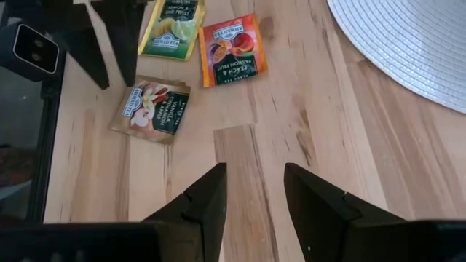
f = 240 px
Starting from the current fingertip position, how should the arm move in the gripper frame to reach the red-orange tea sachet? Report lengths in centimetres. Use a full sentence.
The move that takes the tool tip to the red-orange tea sachet, in its own frame, is 1.7 centimetres left, 4.9 centimetres up and 15.9 centimetres forward.

